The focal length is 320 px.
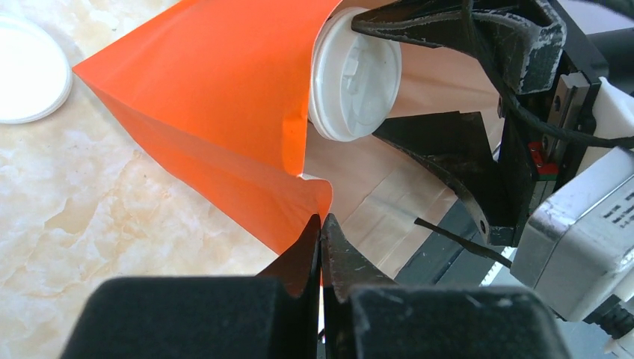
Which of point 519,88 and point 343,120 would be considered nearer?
point 519,88

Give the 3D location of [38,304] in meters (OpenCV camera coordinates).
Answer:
(-0.239, 0.105, 0.269)

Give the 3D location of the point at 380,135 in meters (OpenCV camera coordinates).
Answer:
(0.043, -0.032, 0.237)

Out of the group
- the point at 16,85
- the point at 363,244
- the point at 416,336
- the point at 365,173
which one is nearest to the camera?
the point at 416,336

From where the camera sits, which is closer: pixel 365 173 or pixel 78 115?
pixel 365 173

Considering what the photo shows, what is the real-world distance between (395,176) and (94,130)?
0.29m

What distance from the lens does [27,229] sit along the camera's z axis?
10.89 inches

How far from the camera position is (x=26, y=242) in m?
0.27

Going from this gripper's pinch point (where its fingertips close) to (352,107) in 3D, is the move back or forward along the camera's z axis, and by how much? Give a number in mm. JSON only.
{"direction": "forward", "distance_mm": 64}

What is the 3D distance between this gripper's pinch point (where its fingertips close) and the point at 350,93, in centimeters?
9.7

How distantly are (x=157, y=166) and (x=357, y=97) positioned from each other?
22.8cm

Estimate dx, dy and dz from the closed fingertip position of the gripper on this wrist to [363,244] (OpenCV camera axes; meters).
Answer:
(0.027, 0.023, 0.059)

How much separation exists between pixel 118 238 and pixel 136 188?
0.162 ft

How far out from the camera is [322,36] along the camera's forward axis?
192mm

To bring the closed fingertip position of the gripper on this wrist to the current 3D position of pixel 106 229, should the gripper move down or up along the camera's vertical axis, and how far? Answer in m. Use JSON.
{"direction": "down", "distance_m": 0.028}

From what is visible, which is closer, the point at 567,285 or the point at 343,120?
the point at 567,285

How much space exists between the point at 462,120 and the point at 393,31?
0.09 meters

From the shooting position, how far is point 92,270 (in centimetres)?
28.8

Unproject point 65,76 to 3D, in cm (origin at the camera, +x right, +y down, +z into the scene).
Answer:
(-23.9, -9.6, 29.7)

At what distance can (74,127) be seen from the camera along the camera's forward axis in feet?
1.01

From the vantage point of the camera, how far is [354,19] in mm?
190

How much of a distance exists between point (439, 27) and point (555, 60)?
2.18 inches

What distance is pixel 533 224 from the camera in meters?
0.09

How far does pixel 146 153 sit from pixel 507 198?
1.056 feet

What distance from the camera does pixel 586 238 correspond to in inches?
3.34

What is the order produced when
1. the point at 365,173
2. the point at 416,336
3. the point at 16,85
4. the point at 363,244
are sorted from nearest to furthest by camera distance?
the point at 416,336, the point at 363,244, the point at 365,173, the point at 16,85

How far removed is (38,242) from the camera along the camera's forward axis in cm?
27.8
